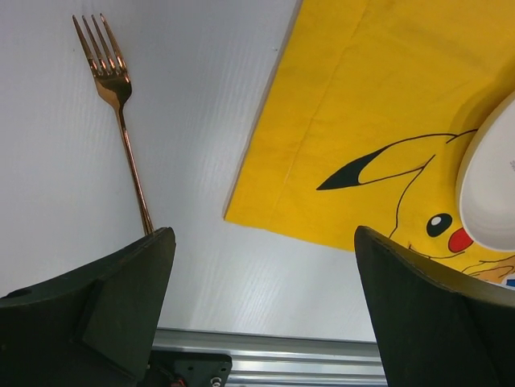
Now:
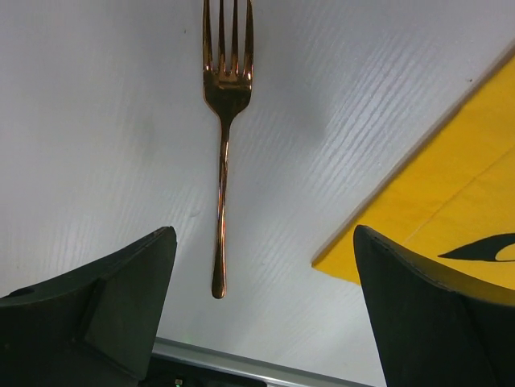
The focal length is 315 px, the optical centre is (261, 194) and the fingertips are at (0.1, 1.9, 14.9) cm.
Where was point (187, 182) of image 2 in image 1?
[105, 166]
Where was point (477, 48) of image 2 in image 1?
[271, 28]
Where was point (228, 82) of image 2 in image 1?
[111, 79]
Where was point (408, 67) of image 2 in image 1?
[232, 49]
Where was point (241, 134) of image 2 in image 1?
[133, 117]
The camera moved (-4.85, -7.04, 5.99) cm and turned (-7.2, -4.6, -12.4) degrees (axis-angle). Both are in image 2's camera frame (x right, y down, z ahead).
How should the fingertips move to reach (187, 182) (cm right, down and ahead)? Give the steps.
In image 1: (105, 166)
Lens distortion: small
Corrected for the turn = (105, 166) rotated by (7.2, 4.6, 12.4) degrees = (145, 97)
Parallax in y = 97 - 182 = -85 px
Pixels from centre = 97 - 194 = -97 px
Depth = (focal length · move down - pixels from centre · move ahead) / parallax = (315 · (-7.04) - (-97) · 5.99) / (-85) = (-2217.6 - (-581.03)) / (-85) = -1636.57 / (-85) = 19.3 cm
Right of the camera = (x - centre x) · depth / focal length = (187 - 261) · 19.3 / 315 = -4.5 cm
Down from the camera = (y - centre y) · depth / focal length = (182 - 194) · 19.3 / 315 = -0.7 cm
From the fingertips = (right, down, depth) - fingertips = (-4.5, -0.7, 19.3) - (0.1, 1.9, 14.9) = (-4.6, -2.6, 4.4) cm
Between the fingers? no
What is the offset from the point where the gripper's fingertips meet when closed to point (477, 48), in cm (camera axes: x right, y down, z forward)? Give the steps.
In image 1: (271, 28)
Lens distortion: small
Corrected for the turn = (271, 28) rotated by (7.2, 4.6, 12.4) degrees = (341, -19)
Parallax in x = 341 - 477 = -136 px
Pixels from centre = 341 - 261 = 80 px
Depth = (focal length · move right - pixels from centre · move ahead) / parallax = (315 · (-4.85) - 80 · 5.99) / (-136) = (-1527.75 - 479.2) / (-136) = -2006.95 / (-136) = 14.8 cm
Right of the camera ≈ 10.3 cm
Down from the camera ≈ -6.9 cm
From the fingertips = (right, down, depth) - fingertips = (10.3, -6.9, 14.8) - (0.1, 1.9, 14.9) = (10.2, -8.8, -0.1) cm
Between the fingers? no
